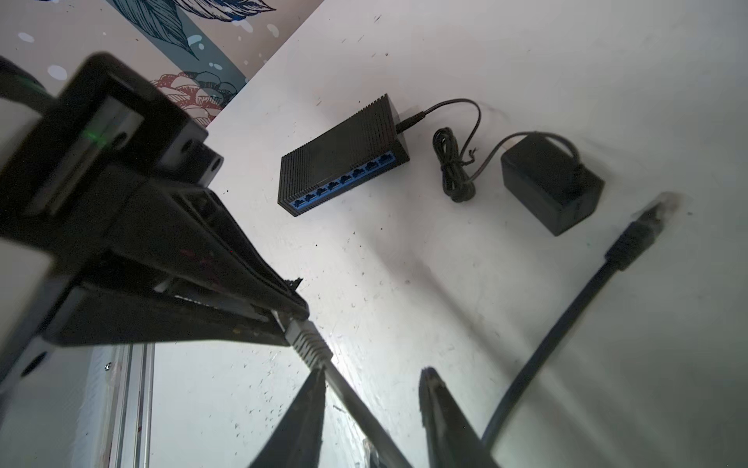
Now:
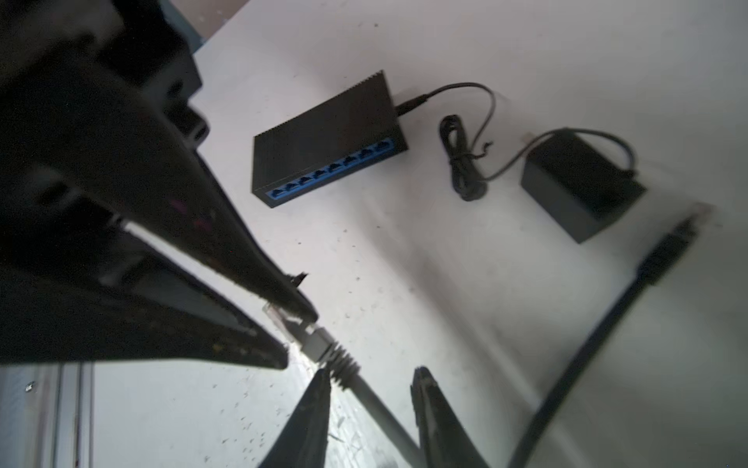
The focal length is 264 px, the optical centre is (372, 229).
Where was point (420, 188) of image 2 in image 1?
[418, 193]
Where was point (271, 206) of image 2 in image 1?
[294, 215]
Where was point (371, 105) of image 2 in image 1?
[376, 124]
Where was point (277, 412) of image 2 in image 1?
[293, 387]
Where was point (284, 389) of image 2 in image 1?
[299, 368]
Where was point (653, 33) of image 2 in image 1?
[633, 40]
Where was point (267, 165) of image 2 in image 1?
[290, 180]
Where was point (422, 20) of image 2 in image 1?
[426, 47]
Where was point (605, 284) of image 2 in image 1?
[579, 271]
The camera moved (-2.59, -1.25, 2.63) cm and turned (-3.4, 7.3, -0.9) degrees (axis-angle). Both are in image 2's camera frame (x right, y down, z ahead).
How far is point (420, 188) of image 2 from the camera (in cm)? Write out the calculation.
In image 1: (418, 193)
Lens distortion: small
Corrected for the turn = (418, 193) rotated by (3.4, -7.3, 0.9) degrees = (385, 178)
Parallax in x = 385 − 420 = -35 px
Pixels from centre = 385 − 372 = 13 px
Depth = (focal length × move right − pixels from centre × move ahead) ÷ parallax = (264 × (-2.59) − 13 × 2.63) ÷ (-35) = (-683.76 − 34.19) ÷ (-35) = -717.95 ÷ (-35) = 20.5 cm
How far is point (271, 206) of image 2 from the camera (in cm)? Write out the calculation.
In image 1: (294, 215)
Lens distortion: small
Corrected for the turn = (294, 215) rotated by (3.4, -7.3, 0.9) degrees = (256, 197)
Parallax in x = 256 − 271 = -15 px
Pixels from centre = 256 − 372 = -116 px
Depth = (focal length × move right − pixels from centre × move ahead) ÷ parallax = (264 × (-2.59) − (-116) × 2.63) ÷ (-15) = (-683.76 − (-305.08)) ÷ (-15) = -378.68 ÷ (-15) = 25.2 cm
